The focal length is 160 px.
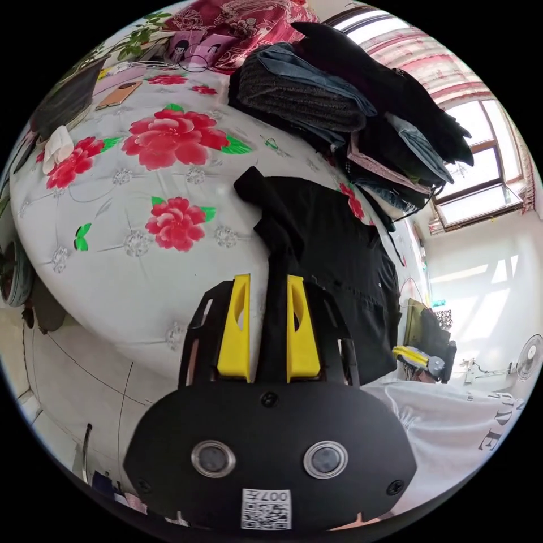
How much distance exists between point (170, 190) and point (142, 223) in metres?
0.078

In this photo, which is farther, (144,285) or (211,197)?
(211,197)

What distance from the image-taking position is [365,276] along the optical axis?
49.1 centimetres

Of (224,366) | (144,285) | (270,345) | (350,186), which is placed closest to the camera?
(224,366)

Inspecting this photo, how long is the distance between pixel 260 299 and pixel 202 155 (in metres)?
0.317

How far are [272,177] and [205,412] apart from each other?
0.415 m

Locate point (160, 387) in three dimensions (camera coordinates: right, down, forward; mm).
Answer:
(-158, 156, 156)

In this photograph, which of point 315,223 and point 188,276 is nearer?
point 188,276

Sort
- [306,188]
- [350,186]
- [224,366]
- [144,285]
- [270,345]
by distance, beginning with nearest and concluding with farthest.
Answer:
[224,366], [144,285], [270,345], [306,188], [350,186]

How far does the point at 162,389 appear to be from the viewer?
0.156 metres

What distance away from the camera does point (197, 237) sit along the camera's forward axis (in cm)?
23.2

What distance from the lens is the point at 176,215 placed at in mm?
218

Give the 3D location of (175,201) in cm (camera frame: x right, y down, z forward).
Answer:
(-16.4, -12.5, 22.0)

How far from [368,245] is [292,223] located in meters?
0.417

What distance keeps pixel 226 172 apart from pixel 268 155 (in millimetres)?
162

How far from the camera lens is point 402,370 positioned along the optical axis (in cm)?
67.6

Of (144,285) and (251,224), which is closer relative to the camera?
(144,285)

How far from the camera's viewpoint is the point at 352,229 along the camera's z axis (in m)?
0.504

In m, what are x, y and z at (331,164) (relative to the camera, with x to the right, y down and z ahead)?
(0.256, -0.491, 0.570)

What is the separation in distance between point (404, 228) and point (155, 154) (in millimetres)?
1847

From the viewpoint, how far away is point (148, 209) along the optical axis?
192 mm

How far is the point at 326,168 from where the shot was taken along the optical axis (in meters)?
0.529

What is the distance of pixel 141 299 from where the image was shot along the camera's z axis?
16.9 centimetres
